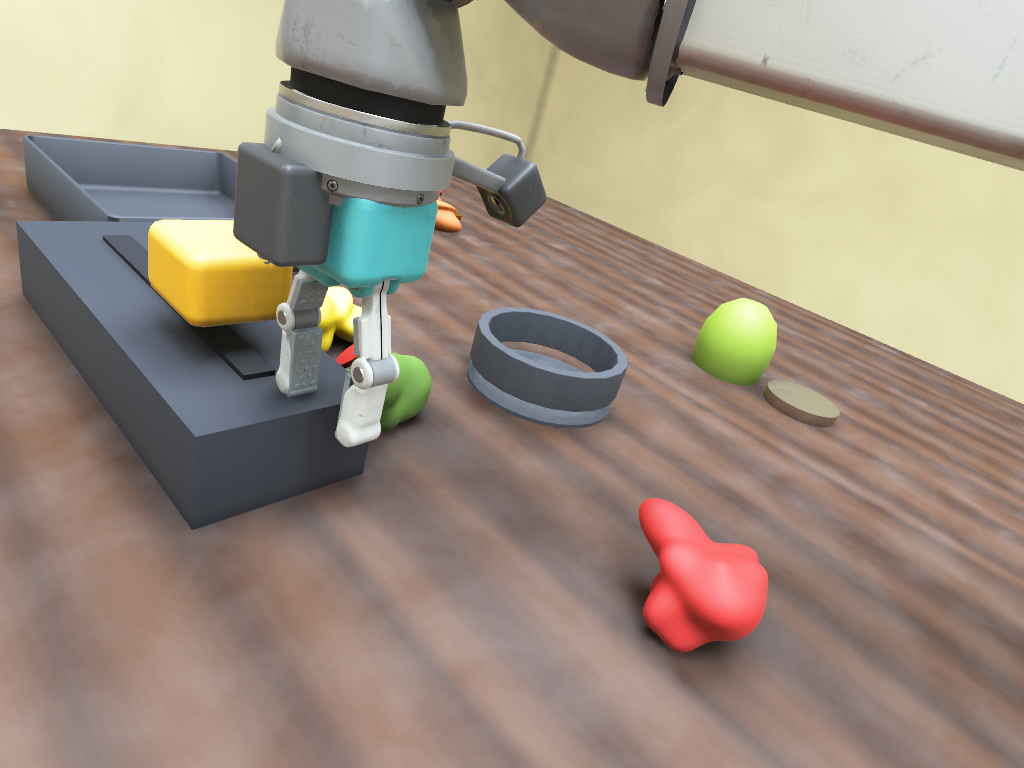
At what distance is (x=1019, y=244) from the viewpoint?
206.6cm

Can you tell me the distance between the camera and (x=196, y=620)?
0.240 meters

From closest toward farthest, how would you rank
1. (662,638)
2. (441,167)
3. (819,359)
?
(441,167)
(662,638)
(819,359)

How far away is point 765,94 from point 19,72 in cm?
225.3

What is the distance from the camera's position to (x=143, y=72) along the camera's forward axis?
1.948 meters

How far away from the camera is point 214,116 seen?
2.154 meters

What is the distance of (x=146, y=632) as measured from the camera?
0.755ft

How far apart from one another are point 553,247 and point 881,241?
1961 mm

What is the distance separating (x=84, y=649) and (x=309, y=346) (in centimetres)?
14.3

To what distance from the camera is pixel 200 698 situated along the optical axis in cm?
21.4

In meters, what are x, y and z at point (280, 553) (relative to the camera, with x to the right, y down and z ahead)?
(-0.103, 0.075, 0.279)

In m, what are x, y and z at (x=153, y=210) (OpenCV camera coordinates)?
(-0.344, -0.166, 0.602)

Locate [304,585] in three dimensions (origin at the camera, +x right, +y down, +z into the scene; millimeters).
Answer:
(-88, 86, 267)

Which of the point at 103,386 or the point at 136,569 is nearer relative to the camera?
the point at 136,569

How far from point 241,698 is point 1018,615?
1.443 ft

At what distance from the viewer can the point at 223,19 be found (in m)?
2.033

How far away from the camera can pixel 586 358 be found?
51.9 cm

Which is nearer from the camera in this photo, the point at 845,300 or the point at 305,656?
the point at 305,656

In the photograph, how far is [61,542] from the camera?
0.255 m

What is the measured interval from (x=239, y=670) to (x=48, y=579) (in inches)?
3.31

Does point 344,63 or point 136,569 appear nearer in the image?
point 344,63

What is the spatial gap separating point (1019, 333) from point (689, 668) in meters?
2.460

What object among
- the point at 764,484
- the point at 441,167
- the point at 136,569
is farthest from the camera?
the point at 764,484
